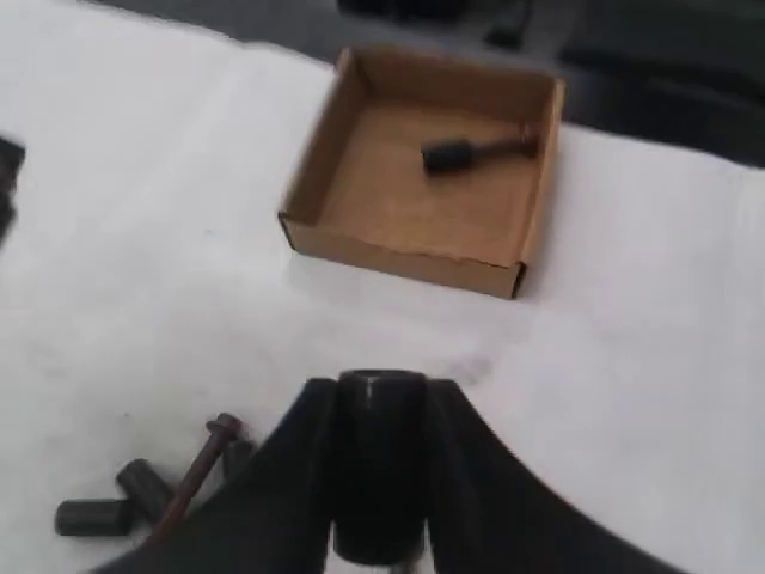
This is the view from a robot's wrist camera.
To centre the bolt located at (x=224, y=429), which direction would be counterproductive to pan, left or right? right
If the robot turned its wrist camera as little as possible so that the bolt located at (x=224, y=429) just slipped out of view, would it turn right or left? right
